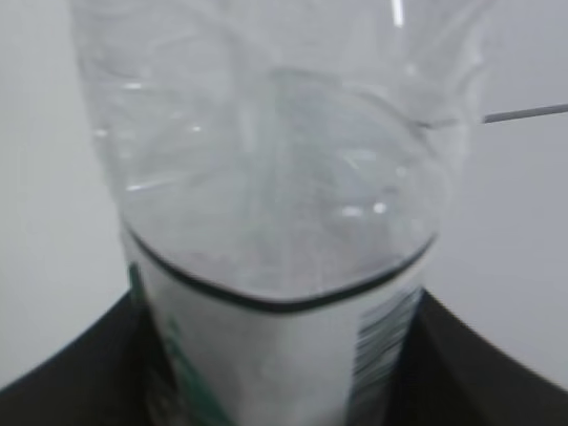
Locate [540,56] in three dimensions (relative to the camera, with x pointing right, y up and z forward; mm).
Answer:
(190, 117, 382)

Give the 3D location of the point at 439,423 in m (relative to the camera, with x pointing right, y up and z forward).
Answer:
(0.022, -0.030, 0.076)

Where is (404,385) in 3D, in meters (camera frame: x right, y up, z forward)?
(0.021, -0.031, 0.094)

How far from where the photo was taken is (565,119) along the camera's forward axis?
0.382 meters

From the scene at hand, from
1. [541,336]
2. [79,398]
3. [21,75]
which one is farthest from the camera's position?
[541,336]

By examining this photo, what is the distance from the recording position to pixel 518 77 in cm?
38.5

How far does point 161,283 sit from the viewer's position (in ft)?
0.342

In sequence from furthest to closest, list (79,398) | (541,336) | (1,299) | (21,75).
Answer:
(541,336)
(21,75)
(1,299)
(79,398)

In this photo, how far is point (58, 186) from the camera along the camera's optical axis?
0.999ft

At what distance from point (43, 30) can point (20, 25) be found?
0.025 metres

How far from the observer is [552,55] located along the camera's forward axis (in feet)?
1.254

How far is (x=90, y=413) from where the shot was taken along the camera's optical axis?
6.7cm

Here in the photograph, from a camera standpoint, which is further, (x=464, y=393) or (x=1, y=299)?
(x=1, y=299)

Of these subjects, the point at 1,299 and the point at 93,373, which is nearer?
the point at 93,373

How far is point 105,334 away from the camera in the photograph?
0.283ft

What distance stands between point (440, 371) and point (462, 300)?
307mm

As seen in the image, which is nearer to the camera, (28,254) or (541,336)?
(28,254)

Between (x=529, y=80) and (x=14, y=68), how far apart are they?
1.143 ft

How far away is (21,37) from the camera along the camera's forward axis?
11.41 inches

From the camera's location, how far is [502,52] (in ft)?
1.255

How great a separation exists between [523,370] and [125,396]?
0.059 meters

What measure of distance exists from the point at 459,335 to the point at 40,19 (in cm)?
32.2

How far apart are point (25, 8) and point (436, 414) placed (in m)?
0.319
